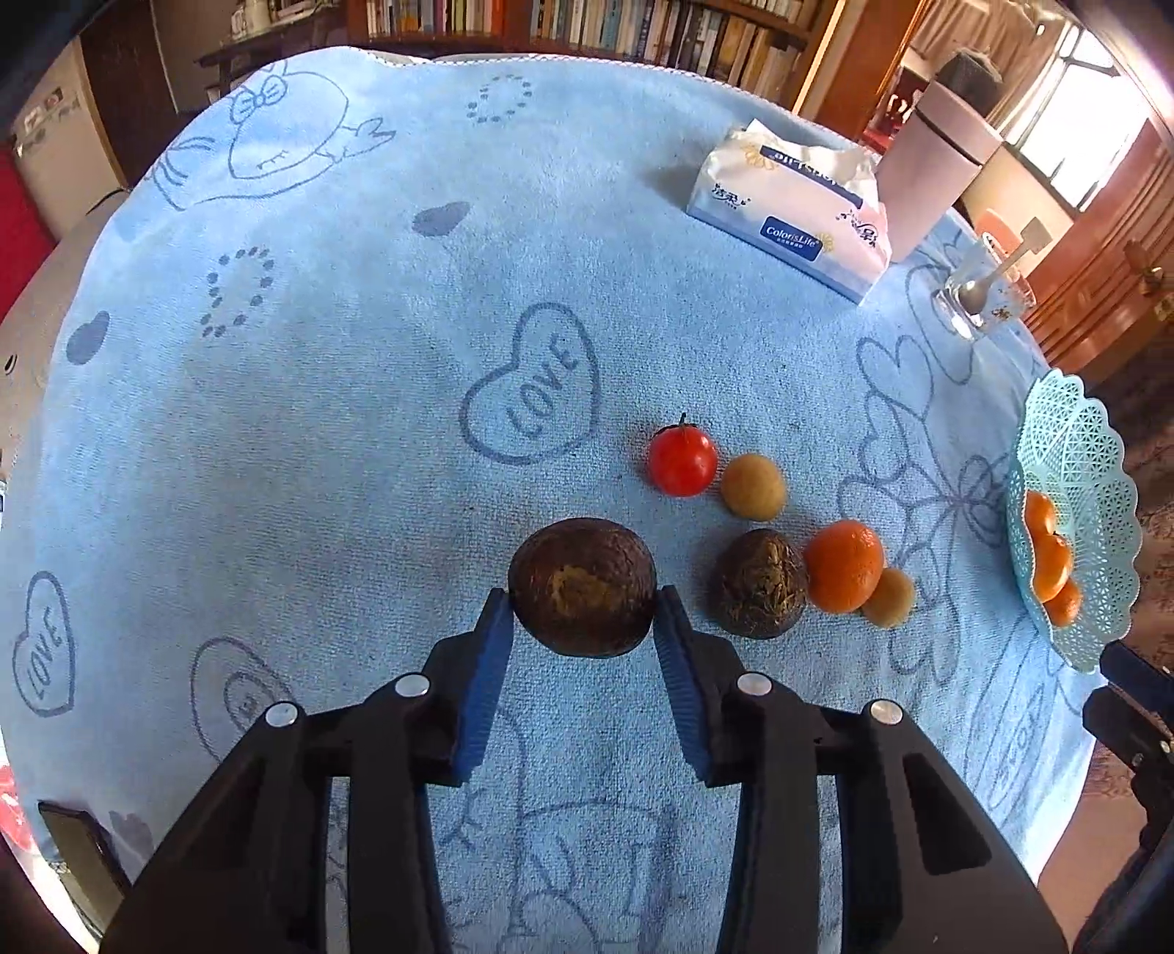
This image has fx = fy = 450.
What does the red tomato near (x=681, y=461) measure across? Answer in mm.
About 29 mm.
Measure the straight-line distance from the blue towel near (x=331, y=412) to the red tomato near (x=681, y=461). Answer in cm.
About 14 cm.
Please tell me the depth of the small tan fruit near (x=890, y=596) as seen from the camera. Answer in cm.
About 16 cm.
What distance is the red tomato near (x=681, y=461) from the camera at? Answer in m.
About 0.16 m.
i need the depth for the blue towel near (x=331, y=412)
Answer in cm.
About 17 cm.
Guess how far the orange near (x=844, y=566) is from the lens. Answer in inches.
About 6 in.
